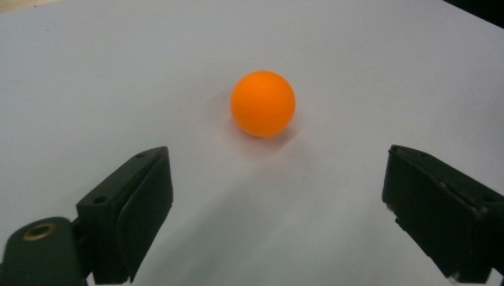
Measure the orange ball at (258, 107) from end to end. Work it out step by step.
True size ~ 3.8 cm
Opposite edges: (239, 127), (286, 80)
Size in pixels = sqrt((286 - 239)**2 + (127 - 80)**2) = 66 px
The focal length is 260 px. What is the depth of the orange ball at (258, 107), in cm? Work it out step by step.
Depth = focal length * true size / size in pixels = 260 * 3.8 / 66 = 15.0 cm
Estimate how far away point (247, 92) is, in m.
0.145
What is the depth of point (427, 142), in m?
0.188
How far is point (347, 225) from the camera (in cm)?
14.3
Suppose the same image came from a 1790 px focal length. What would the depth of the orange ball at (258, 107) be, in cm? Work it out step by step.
Depth = focal length * true size / size in pixels = 1790 * 3.8 / 66 = 103.1 cm
